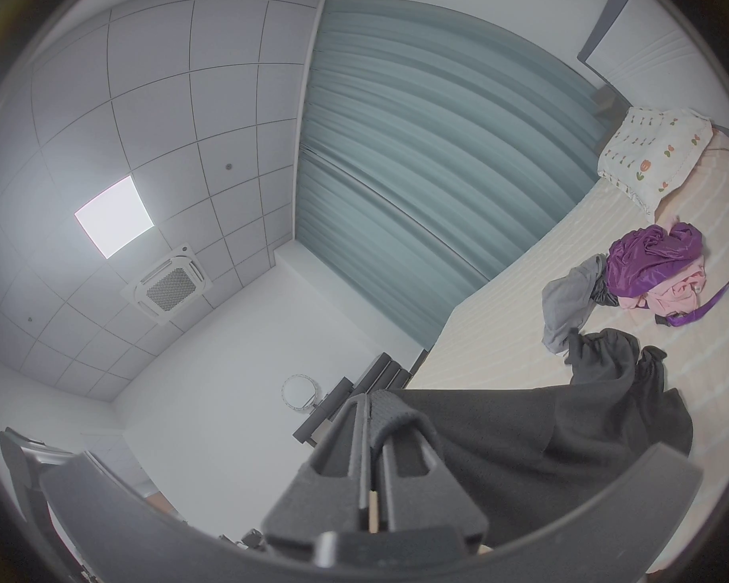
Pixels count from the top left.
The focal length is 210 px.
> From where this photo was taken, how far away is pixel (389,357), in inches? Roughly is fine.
113in
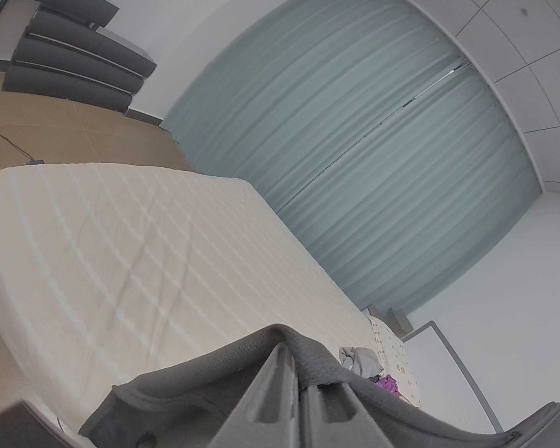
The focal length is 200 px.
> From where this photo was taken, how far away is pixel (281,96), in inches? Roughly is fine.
65in
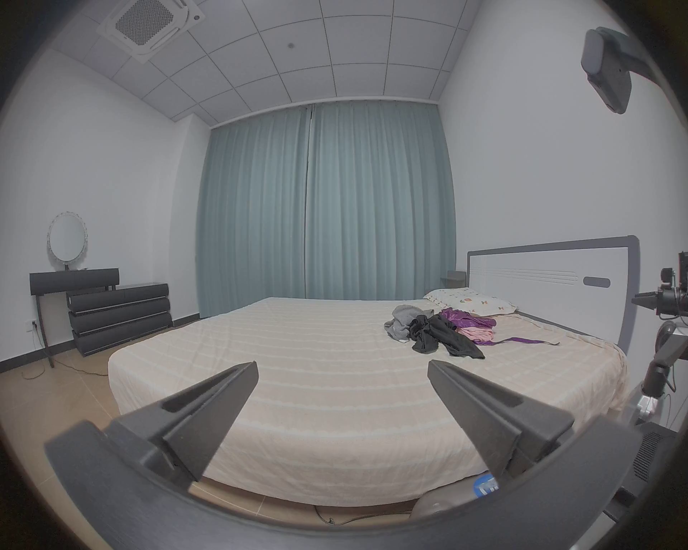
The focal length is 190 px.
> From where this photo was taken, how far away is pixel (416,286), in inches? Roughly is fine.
77in
